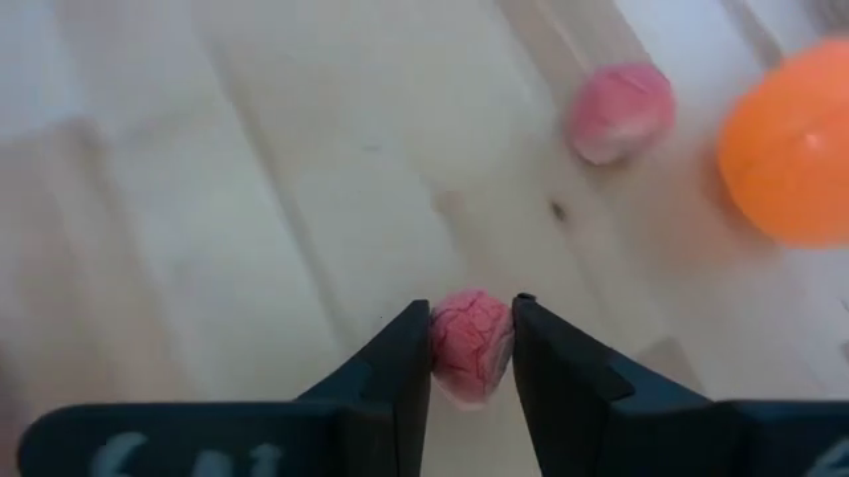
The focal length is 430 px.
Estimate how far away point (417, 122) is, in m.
0.139
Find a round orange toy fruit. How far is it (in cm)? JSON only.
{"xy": [785, 133], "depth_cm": 10.5}
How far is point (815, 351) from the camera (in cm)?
12.8
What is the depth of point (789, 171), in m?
0.105
